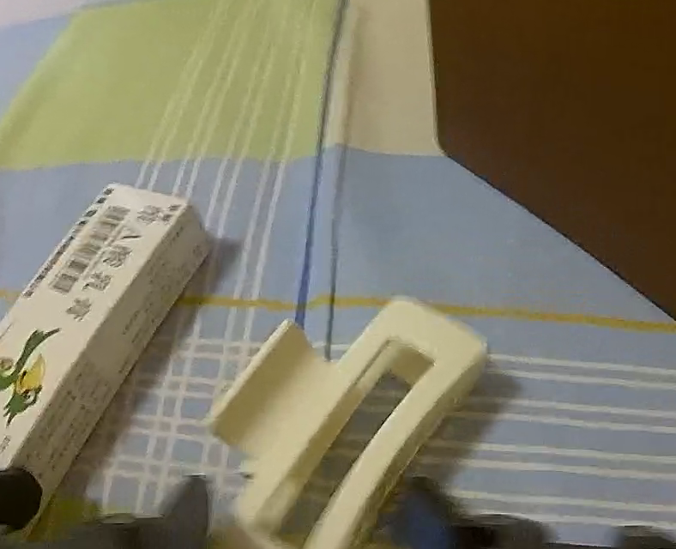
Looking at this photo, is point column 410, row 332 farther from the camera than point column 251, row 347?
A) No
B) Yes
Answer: A) No
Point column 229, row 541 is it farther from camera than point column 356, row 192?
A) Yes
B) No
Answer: B) No
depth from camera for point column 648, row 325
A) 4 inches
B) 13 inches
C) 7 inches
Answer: C) 7 inches
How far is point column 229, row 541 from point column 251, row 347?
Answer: 3 inches
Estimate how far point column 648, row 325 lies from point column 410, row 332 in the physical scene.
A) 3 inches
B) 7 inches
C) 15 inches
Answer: A) 3 inches
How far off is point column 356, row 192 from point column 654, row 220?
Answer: 4 inches
